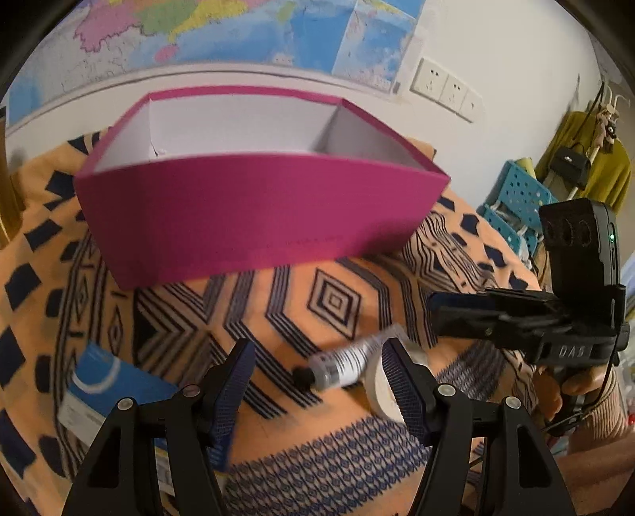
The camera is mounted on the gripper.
### Where along the depth axis is the orange patterned cloth at [330, 302], counting from the camera in mm?
201

### Estimate how far from the lens the white tape roll at [377, 383] is. (Unit: mm)
140

### What's the distance to the black cap at [303, 379] from the camera position in mm?
139

